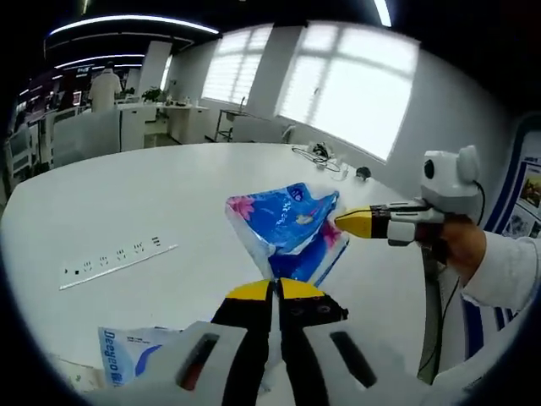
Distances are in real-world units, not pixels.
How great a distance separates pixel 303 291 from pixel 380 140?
7.160 feet

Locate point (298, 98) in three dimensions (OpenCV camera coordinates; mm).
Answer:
(333, -1463, 2229)

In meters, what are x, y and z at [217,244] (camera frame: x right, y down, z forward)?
(-0.119, 0.090, 0.347)

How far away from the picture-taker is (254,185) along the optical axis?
2.043 ft

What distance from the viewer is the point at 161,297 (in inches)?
8.14

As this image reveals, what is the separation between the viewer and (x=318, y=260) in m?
0.17

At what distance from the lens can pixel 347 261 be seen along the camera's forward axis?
0.41m

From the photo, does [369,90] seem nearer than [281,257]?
No

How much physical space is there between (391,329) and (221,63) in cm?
458.2

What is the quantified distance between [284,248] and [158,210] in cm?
37.5

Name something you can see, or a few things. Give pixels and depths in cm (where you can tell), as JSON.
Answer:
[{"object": "white table", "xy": [152, 186], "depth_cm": 43.3}, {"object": "white power strip", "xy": [114, 258]}, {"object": "blue tissue pack", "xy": [283, 224], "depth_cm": 15.5}]

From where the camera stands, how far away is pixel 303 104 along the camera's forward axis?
2.22 metres

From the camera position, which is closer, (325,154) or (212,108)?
(325,154)

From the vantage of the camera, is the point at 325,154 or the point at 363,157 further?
the point at 363,157

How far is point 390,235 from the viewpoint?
0.519 feet

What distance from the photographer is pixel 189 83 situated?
3764 mm

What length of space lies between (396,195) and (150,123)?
5728mm

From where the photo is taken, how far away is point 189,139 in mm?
2826
